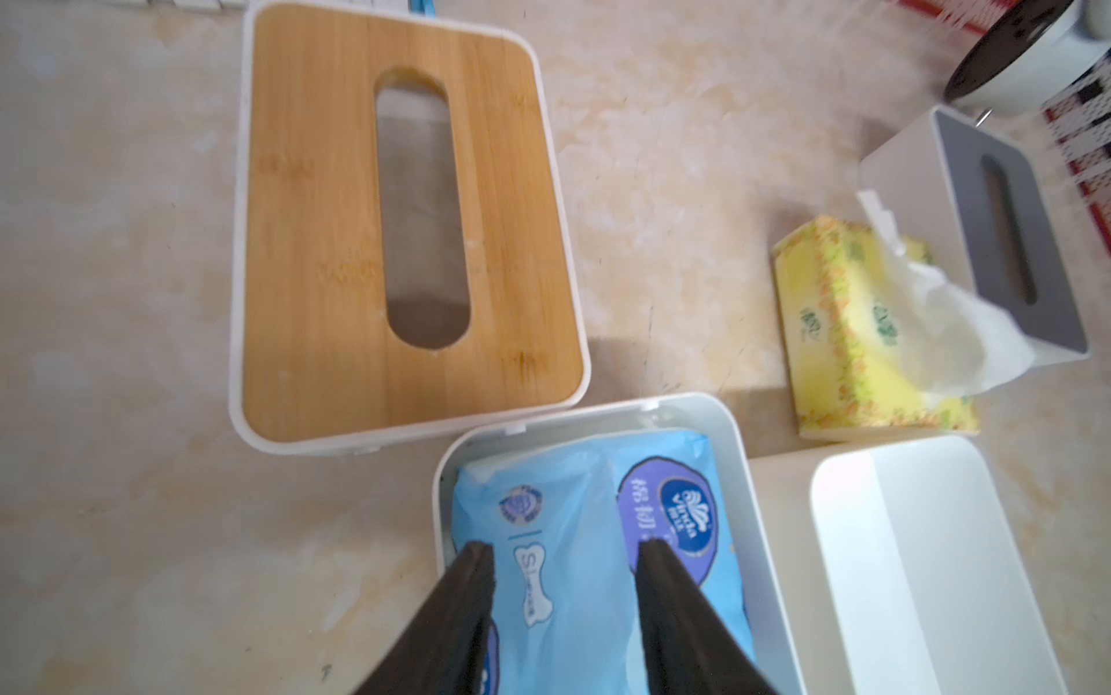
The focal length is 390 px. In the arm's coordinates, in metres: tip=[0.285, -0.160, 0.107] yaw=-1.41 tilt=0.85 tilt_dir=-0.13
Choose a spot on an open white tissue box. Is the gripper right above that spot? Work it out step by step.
Open white tissue box: pixel (600, 414)
Going straight down, the gripper lands at: (526, 545)
Offset right in the picture ≈ 0.029 m
Offset up in the picture ≈ 0.042 m
Picture right, in the arm's axes = (cos(yaw), sin(yaw)) = (cos(-1.41), sin(-1.41)) = (0.160, -0.987)
Picture up, in the arm's axes = (-sin(yaw), cos(yaw)) = (0.987, 0.160)
Move = offset right × picture right + offset up × picture up = 0.029 × (0.160, -0.987) + 0.042 × (0.987, 0.160) = (0.046, -0.022) m
New position = tip + move = (0.285, -0.160) + (0.046, -0.022) = (0.331, -0.182) m
Length of the move = √(0.046² + (-0.022)²) = 0.051 m
Lined up (within 0.02 m)? 0.051 ≥ 0.02, so no
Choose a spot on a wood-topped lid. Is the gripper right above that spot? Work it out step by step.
Wood-topped lid: pixel (338, 240)
Going straight down, the gripper lands at: (526, 545)
Offset right in the picture ≈ -0.071 m
Offset up in the picture ≈ 0.097 m
Picture right, in the arm's axes = (cos(yaw), sin(yaw)) = (cos(-1.41), sin(-1.41)) = (0.160, -0.987)
Picture up, in the arm's axes = (-sin(yaw), cos(yaw)) = (0.987, 0.160)
Move = offset right × picture right + offset up × picture up = -0.071 × (0.160, -0.987) + 0.097 × (0.987, 0.160) = (0.084, 0.086) m
New position = tip + move = (0.285, -0.160) + (0.084, 0.086) = (0.369, -0.074) m
Length of the move = √(0.084² + 0.086²) = 0.120 m
Lined up (within 0.02 m)? 0.120 ≥ 0.02, so no
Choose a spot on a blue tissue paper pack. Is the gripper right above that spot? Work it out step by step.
Blue tissue paper pack: pixel (571, 500)
Going straight down, the gripper lands at: (526, 545)
Offset right in the picture ≈ 0.015 m
Offset up in the picture ≈ 0.013 m
Picture right, in the arm's axes = (cos(yaw), sin(yaw)) = (cos(-1.41), sin(-1.41)) = (0.160, -0.987)
Picture up, in the arm's axes = (-sin(yaw), cos(yaw)) = (0.987, 0.160)
Move = offset right × picture right + offset up × picture up = 0.015 × (0.160, -0.987) + 0.013 × (0.987, 0.160) = (0.015, -0.013) m
New position = tip + move = (0.285, -0.160) + (0.015, -0.013) = (0.300, -0.173) m
Length of the move = √(0.015² + (-0.013)²) = 0.01985 m
Lined up (within 0.02 m)? 0.01985 < 0.02, so yes
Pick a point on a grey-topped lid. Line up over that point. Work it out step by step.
Grey-topped lid: pixel (1011, 240)
Going straight down, the gripper lands at: (526, 545)
Offset right in the picture ≈ 0.359 m
Offset up in the picture ≈ 0.175 m
Picture right, in the arm's axes = (cos(yaw), sin(yaw)) = (cos(-1.41), sin(-1.41)) = (0.160, -0.987)
Picture up, in the arm's axes = (-sin(yaw), cos(yaw)) = (0.987, 0.160)
Move = offset right × picture right + offset up × picture up = 0.359 × (0.160, -0.987) + 0.175 × (0.987, 0.160) = (0.230, -0.326) m
New position = tip + move = (0.285, -0.160) + (0.230, -0.326) = (0.515, -0.486) m
Length of the move = √(0.230² + (-0.326)²) = 0.399 m
Lined up before the move (within 0.02 m)? 0.399 ≥ 0.02, so no
